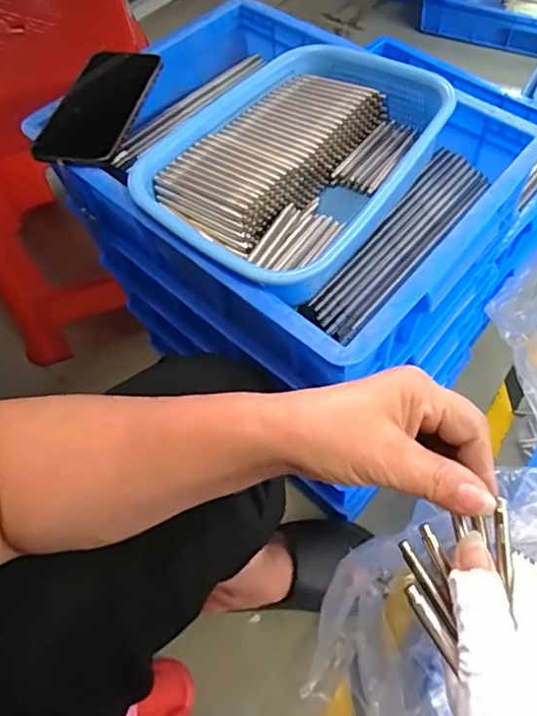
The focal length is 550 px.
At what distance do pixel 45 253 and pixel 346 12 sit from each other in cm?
106.2

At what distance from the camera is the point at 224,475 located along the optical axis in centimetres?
33.2

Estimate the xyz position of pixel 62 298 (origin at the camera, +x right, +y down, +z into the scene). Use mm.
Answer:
(-310, -102, 879)

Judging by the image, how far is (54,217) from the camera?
1.196 m

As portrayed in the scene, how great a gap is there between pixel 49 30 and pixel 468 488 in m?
0.717

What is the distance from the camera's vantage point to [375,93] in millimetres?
523

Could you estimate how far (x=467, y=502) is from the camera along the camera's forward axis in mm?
284

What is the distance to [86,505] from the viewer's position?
0.346 metres

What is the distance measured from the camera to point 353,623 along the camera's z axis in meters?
0.754

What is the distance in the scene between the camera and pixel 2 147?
2.174ft

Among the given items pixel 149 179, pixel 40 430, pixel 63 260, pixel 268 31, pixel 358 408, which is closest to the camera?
pixel 358 408

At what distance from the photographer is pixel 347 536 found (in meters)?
0.766

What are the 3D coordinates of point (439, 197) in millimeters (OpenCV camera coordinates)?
(174, -164, 522)

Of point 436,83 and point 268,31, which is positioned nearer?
point 436,83

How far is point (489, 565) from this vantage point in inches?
10.99

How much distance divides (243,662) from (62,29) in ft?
2.724

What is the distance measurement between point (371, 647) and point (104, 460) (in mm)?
552

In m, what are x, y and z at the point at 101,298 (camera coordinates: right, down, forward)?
(-0.257, -0.104, 0.895)

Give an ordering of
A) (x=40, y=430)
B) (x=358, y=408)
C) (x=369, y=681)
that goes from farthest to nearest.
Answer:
(x=369, y=681) > (x=40, y=430) > (x=358, y=408)

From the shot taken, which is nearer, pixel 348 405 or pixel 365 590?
pixel 348 405

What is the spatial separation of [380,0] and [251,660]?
160.0 cm

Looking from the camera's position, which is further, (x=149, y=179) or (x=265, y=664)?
(x=265, y=664)

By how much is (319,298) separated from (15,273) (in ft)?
1.855
